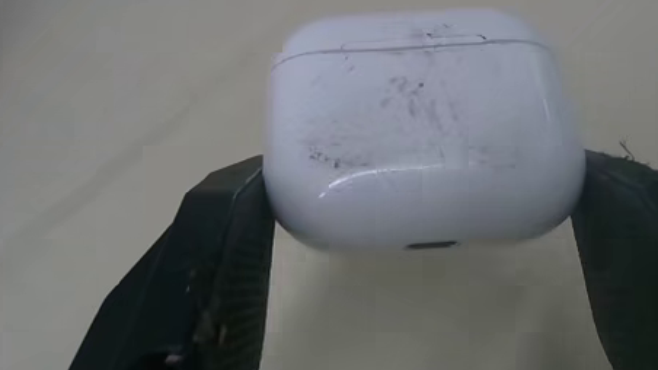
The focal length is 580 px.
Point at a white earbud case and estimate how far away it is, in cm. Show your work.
Pixel: (422, 130)
Edges: (267, 136), (575, 123)
Size in pixels = sqrt((575 - 267)^2 + (136 - 123)^2) = 308 px
Real size: about 4.8 cm
Distance = focal length * real size / size in pixels = 580 * 4.8 / 308 = 9.0 cm
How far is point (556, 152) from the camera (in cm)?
8.5
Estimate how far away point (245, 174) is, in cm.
9.0
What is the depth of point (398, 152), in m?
0.085
